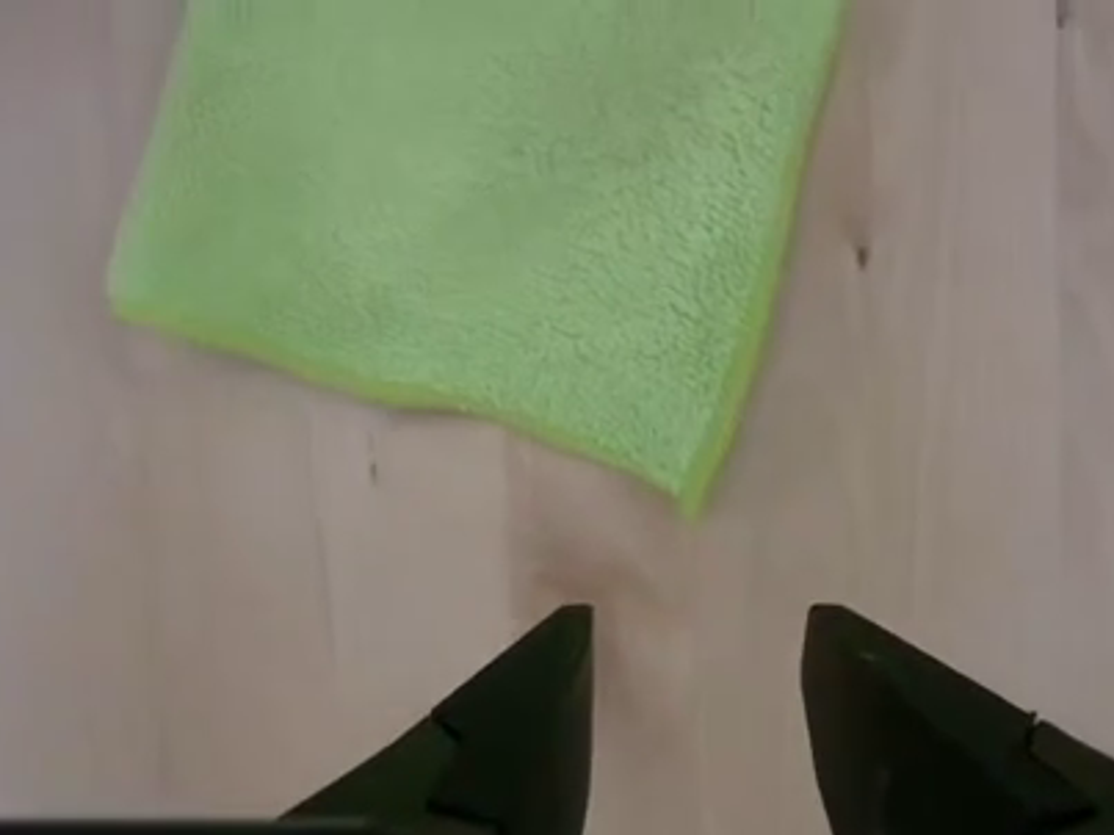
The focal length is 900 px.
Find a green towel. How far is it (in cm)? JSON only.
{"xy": [457, 219], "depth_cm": 22.3}
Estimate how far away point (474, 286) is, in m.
0.224
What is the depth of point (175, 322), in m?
0.225
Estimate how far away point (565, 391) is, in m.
0.225
